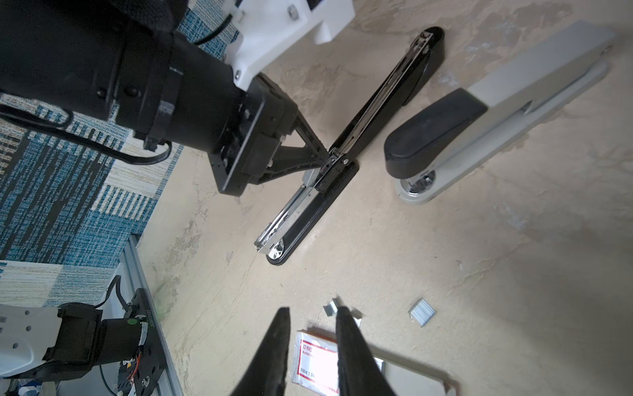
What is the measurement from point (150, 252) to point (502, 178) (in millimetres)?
633

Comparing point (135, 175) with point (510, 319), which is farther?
point (135, 175)

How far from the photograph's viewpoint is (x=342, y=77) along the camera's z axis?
1.002 feet

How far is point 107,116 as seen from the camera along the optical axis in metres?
0.110

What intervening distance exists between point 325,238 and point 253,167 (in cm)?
13.3

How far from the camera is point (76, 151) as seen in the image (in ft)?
1.660

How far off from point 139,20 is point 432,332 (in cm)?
24.6

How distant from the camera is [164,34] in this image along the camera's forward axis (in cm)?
11.4

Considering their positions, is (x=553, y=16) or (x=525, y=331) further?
(x=553, y=16)

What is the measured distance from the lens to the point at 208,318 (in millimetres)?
322

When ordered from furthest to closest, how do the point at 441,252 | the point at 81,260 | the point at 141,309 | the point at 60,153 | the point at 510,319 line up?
the point at 81,260 → the point at 60,153 → the point at 141,309 → the point at 441,252 → the point at 510,319

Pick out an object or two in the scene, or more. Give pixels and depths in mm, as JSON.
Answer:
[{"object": "black grip", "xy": [435, 129], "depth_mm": 143}]

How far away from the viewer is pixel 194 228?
423 mm

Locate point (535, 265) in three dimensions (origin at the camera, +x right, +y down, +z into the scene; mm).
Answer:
(145, 43, 145)

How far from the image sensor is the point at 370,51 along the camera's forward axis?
0.945 feet

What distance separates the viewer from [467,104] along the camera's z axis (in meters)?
0.142

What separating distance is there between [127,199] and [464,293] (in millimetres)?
749

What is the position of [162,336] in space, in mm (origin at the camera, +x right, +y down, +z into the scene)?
(-257, 226, 379)
